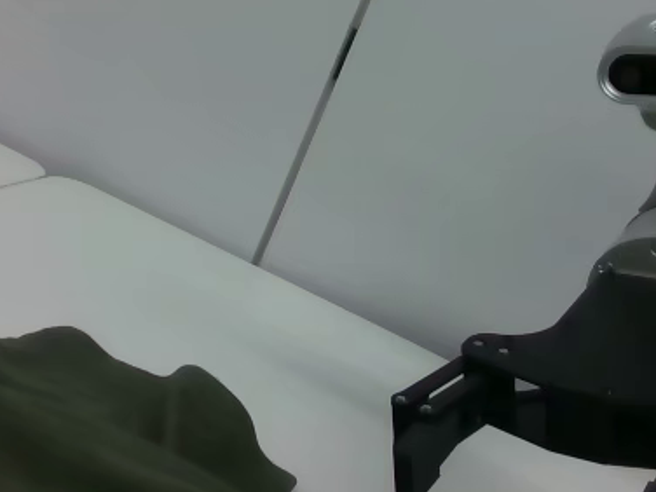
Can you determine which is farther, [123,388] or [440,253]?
[440,253]

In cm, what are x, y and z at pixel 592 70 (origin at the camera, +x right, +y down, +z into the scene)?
(17.5, -11.7, 71.8)

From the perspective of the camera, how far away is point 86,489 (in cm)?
43.8

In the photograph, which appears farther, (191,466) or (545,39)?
(545,39)

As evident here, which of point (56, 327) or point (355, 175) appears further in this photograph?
point (355, 175)

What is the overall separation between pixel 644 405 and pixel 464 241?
0.412m

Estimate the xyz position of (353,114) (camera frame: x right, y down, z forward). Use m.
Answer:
(0.018, -0.095, 0.763)

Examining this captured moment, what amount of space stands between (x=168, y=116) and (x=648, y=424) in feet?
1.689

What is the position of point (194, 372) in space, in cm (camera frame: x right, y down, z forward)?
(-6.6, 6.3, 52.6)

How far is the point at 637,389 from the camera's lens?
36.3cm

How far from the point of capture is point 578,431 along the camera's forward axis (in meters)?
0.373

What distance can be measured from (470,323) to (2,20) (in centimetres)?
42.7

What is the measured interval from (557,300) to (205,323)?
0.846 ft

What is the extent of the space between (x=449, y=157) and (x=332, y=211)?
0.094 meters

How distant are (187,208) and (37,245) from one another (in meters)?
0.164

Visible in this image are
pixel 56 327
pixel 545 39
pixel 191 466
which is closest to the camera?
pixel 191 466

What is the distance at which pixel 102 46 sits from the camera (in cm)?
79.8

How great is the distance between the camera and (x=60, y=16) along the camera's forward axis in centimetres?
80.2

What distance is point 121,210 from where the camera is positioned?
796 millimetres

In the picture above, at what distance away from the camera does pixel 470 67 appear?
73.8 cm

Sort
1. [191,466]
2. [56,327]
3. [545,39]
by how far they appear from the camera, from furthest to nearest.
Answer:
[545,39] → [56,327] → [191,466]

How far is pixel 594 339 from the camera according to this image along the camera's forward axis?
15.54 inches

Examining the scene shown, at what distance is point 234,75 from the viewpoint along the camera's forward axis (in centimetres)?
77.8
